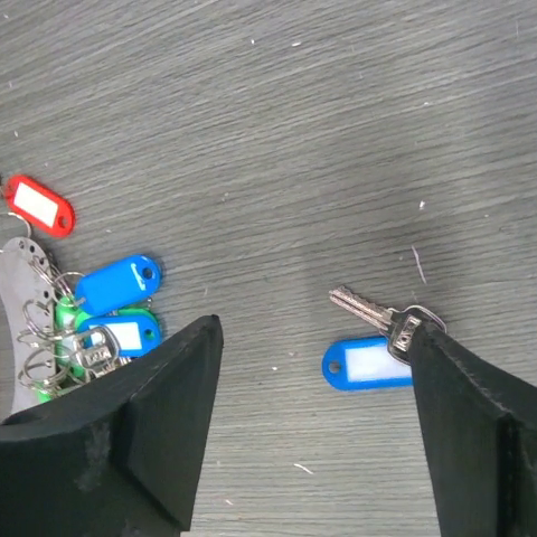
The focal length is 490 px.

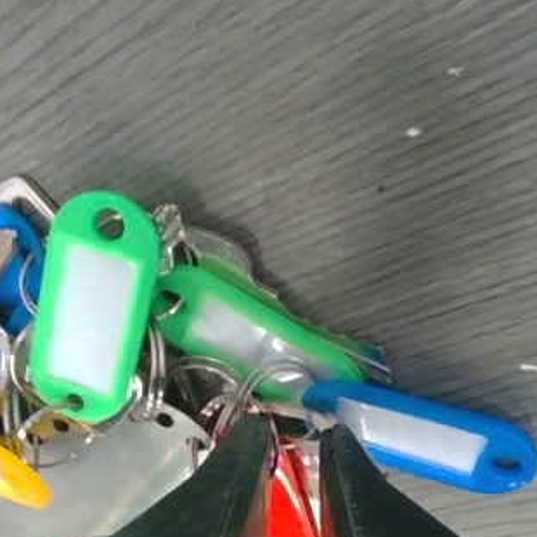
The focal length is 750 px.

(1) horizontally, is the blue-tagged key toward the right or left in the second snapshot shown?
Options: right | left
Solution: right
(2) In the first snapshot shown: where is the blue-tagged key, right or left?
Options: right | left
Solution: left
